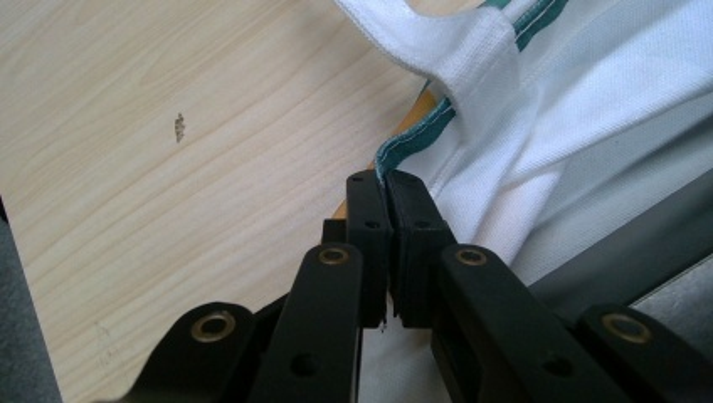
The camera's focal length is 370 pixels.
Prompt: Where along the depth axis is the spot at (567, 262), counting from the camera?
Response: 12.9 cm

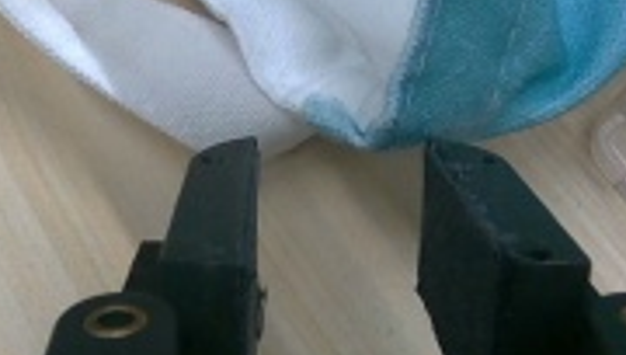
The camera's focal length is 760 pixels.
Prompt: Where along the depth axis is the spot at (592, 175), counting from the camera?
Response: 16.4 cm

